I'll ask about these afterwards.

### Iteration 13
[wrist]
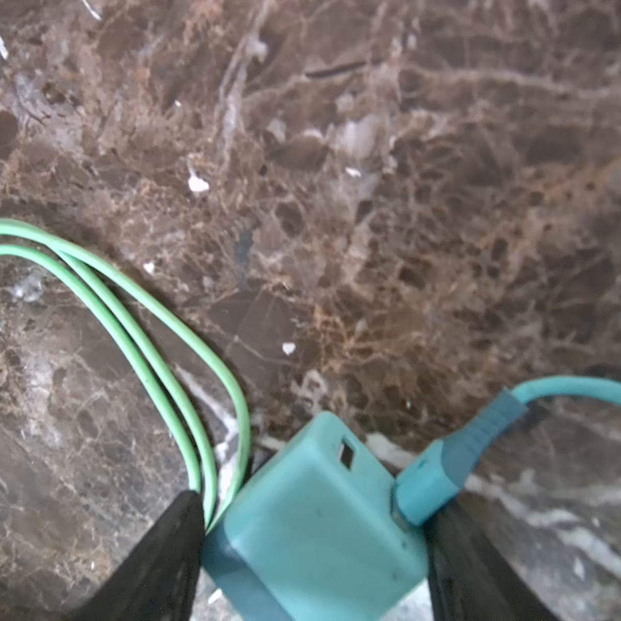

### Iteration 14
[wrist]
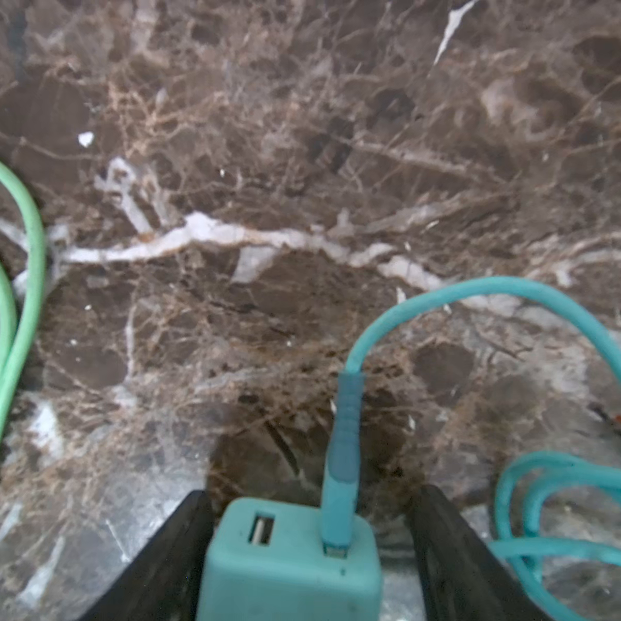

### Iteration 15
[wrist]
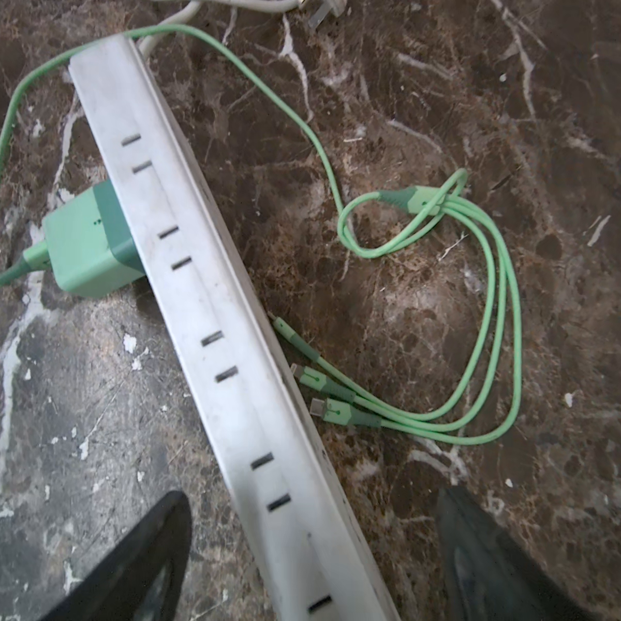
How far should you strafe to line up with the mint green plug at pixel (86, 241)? Left by 4in
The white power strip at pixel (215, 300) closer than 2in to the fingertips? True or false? False
